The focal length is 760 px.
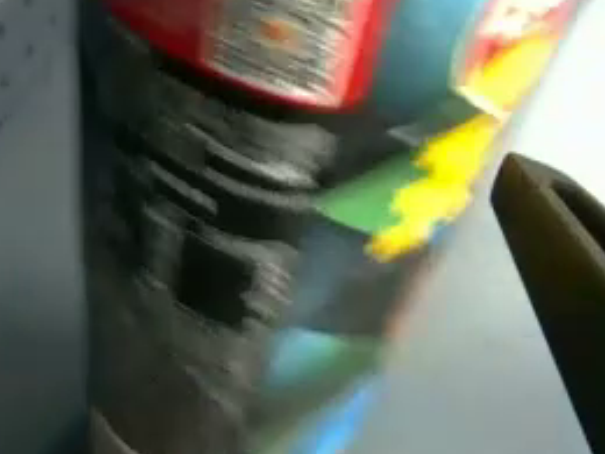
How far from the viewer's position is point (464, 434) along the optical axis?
0.765 ft

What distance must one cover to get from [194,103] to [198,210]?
18 millimetres

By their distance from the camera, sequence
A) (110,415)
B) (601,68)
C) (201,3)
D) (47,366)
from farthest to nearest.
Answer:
(601,68), (47,366), (110,415), (201,3)

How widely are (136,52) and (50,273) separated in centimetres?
17.1

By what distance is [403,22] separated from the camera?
8.6 cm

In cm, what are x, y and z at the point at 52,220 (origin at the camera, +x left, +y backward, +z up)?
(9.0, -26.5, 0.2)

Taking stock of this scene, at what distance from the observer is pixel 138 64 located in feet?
0.31

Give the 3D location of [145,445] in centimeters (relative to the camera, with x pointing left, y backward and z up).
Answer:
(3.2, -15.4, -4.5)

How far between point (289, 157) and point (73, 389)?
149 mm

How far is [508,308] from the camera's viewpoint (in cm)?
27.0

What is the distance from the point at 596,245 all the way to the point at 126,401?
87 mm

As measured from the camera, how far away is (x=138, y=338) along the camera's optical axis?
0.13m

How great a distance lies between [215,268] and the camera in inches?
4.49

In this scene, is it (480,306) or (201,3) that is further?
(480,306)

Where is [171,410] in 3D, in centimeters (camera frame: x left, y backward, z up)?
(2.5, -14.3, -3.5)

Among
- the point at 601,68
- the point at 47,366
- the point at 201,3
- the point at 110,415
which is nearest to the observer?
the point at 201,3

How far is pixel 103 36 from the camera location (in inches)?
3.84

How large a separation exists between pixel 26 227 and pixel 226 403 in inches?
5.99

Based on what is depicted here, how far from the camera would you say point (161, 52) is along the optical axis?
0.09 metres

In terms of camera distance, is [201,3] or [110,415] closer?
[201,3]

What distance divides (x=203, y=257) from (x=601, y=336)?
5.3 centimetres

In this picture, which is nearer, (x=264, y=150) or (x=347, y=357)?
(x=264, y=150)

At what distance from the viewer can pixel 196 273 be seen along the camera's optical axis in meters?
0.12
